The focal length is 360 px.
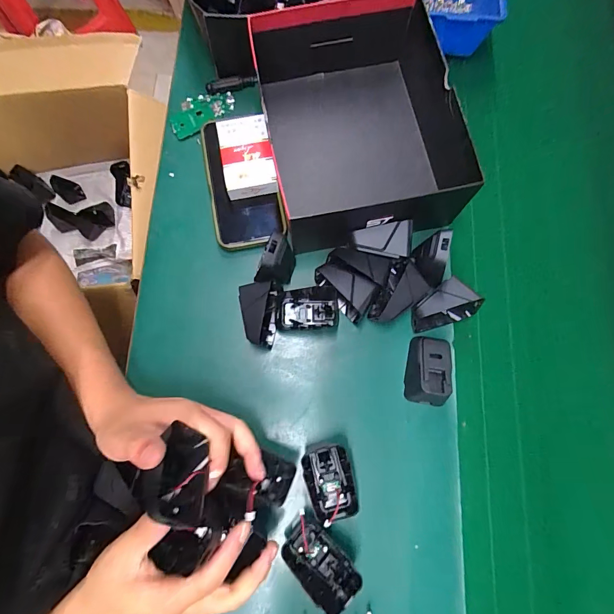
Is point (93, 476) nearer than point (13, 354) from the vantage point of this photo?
No

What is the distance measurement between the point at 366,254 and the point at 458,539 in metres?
0.291

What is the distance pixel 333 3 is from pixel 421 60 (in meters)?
0.112

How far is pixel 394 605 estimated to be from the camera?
0.334m

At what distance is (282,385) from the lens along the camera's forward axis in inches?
14.79

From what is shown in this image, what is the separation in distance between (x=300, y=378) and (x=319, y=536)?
0.488 feet

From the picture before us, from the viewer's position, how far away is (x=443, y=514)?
34.6cm

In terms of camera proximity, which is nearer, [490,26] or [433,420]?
[433,420]

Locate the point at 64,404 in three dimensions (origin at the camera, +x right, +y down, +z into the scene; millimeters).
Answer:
(-199, 80, 292)

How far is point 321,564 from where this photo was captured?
327mm

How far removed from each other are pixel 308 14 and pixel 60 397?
0.448 metres

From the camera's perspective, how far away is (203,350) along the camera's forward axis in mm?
382

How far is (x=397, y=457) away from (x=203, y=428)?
0.646 ft

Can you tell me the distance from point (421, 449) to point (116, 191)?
31.76 inches

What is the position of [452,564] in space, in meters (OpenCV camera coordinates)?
(0.138, 0.245, 0.338)

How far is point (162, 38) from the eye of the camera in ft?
5.045

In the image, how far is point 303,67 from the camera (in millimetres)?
441

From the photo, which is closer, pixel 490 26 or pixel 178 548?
pixel 178 548

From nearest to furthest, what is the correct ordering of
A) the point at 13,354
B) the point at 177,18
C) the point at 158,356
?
the point at 13,354 < the point at 158,356 < the point at 177,18

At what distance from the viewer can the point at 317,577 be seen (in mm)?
321

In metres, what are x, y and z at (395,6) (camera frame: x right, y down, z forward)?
(0.098, -0.334, 0.397)

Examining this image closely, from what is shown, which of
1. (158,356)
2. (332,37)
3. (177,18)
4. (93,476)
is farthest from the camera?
(177,18)

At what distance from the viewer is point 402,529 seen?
347 mm
